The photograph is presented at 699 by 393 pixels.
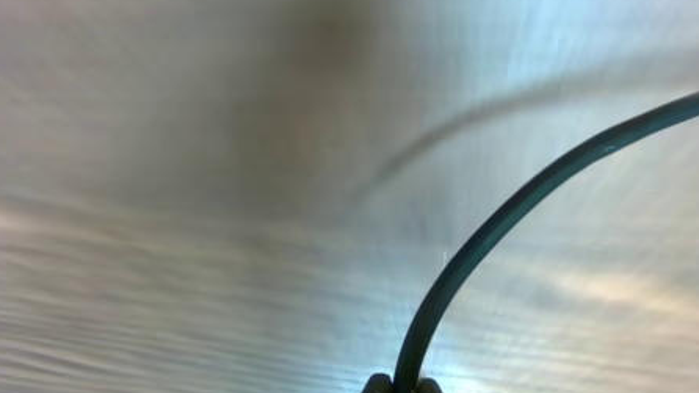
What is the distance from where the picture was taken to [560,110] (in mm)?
132

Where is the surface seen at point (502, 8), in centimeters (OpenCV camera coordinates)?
(3.8, -4.7, 12.6)

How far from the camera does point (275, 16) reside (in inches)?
5.20

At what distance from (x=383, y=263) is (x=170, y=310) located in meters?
0.07

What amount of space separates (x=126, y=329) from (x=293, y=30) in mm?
105

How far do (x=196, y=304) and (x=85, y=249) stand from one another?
0.04 meters

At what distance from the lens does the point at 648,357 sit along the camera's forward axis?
0.501 ft

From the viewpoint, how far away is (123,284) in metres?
0.16

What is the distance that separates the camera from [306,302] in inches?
6.17

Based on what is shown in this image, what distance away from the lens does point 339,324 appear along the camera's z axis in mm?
158

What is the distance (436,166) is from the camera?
14.0 cm

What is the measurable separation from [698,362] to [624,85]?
0.10m

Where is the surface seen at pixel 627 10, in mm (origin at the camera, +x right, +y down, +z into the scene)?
(70, -47, 123)

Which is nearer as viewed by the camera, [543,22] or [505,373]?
[543,22]

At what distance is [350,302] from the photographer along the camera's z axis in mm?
155

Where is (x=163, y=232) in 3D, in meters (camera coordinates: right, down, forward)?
(-0.053, 0.011, 0.154)

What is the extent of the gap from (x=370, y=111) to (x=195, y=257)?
0.07 m

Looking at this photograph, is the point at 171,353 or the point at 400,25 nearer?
the point at 400,25

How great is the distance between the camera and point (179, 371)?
16.9 cm

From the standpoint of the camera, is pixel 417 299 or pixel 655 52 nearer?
pixel 655 52
